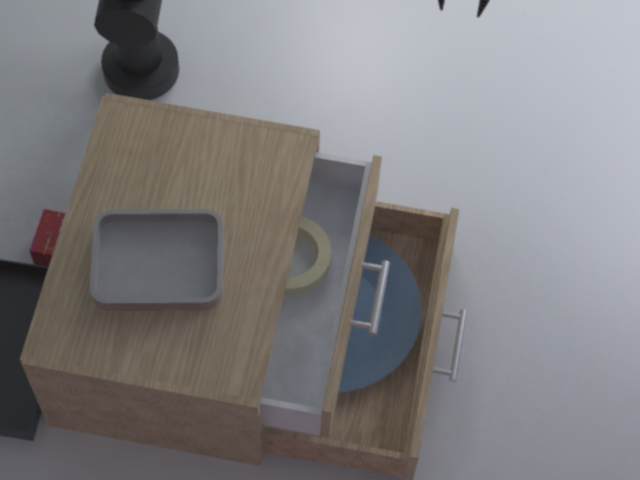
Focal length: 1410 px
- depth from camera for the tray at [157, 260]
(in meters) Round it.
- 1.8 m
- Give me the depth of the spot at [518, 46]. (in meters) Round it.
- 2.2 m
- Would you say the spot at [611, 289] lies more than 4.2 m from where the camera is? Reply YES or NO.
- NO
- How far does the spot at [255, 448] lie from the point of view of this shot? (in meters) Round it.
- 1.8 m
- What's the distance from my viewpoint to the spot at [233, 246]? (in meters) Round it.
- 1.8 m
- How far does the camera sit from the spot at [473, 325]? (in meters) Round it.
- 2.0 m
